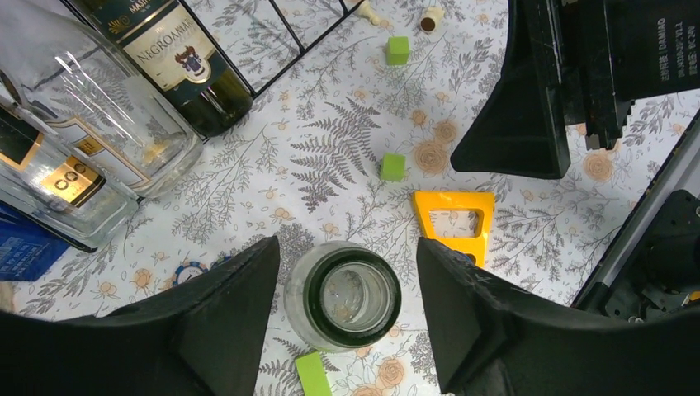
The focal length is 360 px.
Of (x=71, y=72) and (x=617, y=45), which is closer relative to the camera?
(x=617, y=45)

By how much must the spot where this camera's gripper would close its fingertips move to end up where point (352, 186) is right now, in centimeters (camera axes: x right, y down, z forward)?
(0.4, -3.7, 27.8)

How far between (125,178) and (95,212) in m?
0.048

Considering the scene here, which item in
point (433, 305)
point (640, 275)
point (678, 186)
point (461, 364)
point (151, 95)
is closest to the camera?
point (461, 364)

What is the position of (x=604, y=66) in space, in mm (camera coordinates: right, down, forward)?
(127, -68, 176)

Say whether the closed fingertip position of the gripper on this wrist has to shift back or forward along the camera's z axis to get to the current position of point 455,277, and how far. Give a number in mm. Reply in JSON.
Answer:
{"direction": "back", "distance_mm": 50}

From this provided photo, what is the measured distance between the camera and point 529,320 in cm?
6.4

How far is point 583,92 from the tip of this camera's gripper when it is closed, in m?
0.164

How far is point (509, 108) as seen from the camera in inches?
8.16

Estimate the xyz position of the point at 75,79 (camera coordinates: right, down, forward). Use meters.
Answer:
(-0.233, -0.103, 0.296)

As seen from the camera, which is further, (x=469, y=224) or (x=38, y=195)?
(x=469, y=224)

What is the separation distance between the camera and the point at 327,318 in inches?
4.11

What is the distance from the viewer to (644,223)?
1.434 ft

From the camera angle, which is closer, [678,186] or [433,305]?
[433,305]

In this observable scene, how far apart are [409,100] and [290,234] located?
230mm

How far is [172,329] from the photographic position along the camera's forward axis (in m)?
0.060

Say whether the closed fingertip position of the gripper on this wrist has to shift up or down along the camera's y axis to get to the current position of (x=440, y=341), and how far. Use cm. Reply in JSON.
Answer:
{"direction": "down", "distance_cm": 2.6}

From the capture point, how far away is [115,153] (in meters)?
0.319

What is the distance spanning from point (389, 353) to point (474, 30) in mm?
441

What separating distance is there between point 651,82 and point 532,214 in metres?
0.276

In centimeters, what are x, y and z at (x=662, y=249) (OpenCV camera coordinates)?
(35.5, 5.5, 40.1)

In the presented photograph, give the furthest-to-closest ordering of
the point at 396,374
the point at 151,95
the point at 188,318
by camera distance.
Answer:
the point at 396,374, the point at 151,95, the point at 188,318

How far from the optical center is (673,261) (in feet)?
1.262

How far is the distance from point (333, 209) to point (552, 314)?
354 millimetres

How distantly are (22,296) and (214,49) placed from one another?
33.1 cm

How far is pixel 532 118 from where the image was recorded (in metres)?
0.202

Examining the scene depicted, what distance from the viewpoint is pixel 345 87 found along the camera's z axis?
460mm
